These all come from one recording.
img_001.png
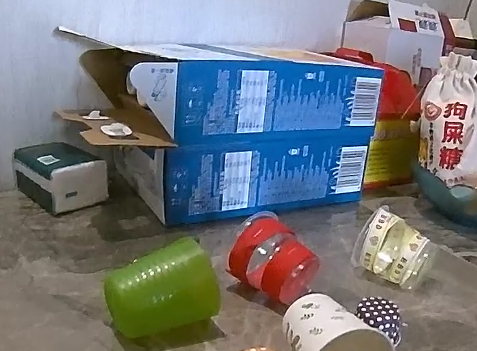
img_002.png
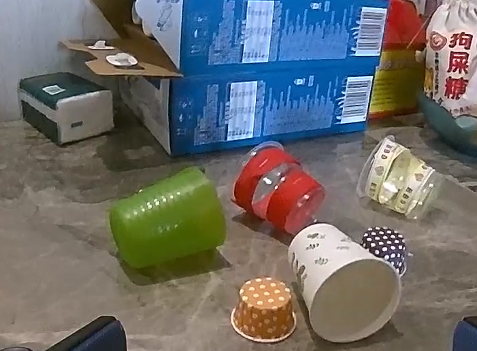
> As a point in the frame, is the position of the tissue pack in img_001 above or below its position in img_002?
Below
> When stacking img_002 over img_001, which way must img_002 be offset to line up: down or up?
Down
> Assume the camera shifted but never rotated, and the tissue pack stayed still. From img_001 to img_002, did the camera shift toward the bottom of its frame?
Yes
